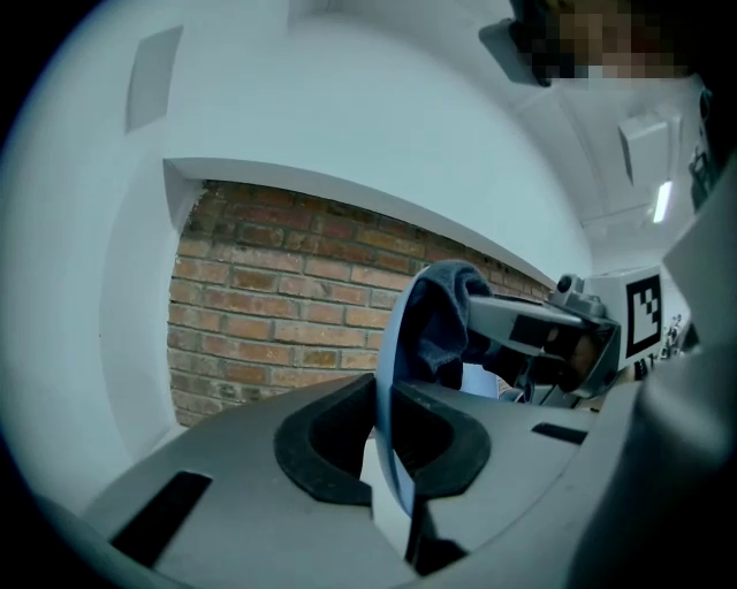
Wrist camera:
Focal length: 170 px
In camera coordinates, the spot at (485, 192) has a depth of 46.5 cm.
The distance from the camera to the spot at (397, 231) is 52.1 cm.
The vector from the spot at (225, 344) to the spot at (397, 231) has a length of 57.2 cm.
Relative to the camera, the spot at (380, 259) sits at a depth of 49.7 cm.
